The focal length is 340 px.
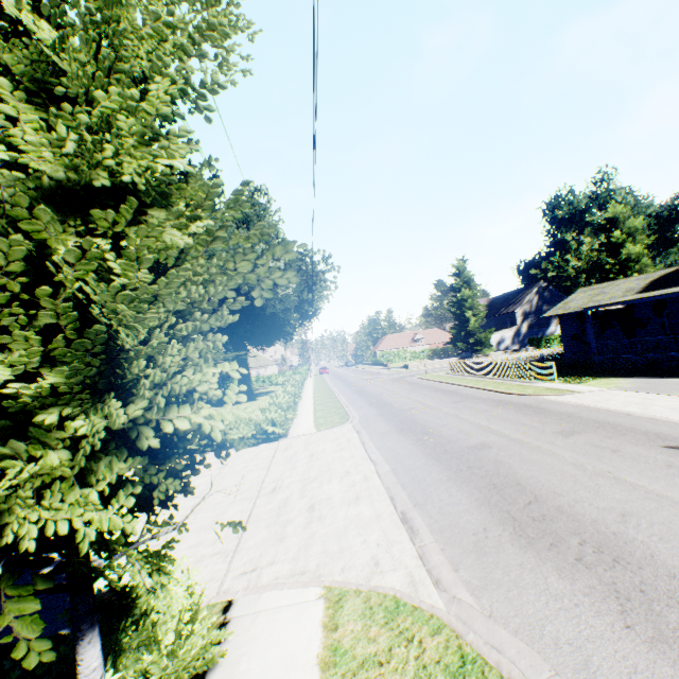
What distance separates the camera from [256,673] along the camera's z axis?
11.9 feet

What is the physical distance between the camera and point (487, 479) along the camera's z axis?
7969mm

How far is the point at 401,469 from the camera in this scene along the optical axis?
9.34 meters

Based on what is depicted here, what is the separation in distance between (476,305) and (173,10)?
54777mm

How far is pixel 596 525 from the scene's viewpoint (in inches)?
219

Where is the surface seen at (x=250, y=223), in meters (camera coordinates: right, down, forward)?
(-8.81, -11.55, 33.75)

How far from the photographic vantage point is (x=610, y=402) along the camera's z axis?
44.7 ft

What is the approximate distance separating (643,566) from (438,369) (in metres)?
39.2

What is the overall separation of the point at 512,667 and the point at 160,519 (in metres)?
7.85

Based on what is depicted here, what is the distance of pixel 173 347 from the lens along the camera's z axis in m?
1.73

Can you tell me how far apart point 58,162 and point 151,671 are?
3.95 meters

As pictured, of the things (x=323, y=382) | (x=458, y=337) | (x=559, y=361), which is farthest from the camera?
(x=458, y=337)

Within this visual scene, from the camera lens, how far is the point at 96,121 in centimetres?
166

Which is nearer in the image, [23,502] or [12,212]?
[12,212]

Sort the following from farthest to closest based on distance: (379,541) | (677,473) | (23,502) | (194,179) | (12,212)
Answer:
(677,473), (379,541), (194,179), (23,502), (12,212)

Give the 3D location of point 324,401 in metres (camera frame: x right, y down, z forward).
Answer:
(-1.16, 4.69, 25.64)

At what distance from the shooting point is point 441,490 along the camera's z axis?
25.1 feet

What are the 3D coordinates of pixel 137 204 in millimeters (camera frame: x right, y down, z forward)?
(-843, -564, 1416)

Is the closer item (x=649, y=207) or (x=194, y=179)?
(x=194, y=179)

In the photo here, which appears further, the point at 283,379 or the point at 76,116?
the point at 283,379

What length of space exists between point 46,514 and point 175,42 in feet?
10.4

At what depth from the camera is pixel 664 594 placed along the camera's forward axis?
13.2ft

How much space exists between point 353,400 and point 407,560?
771 inches
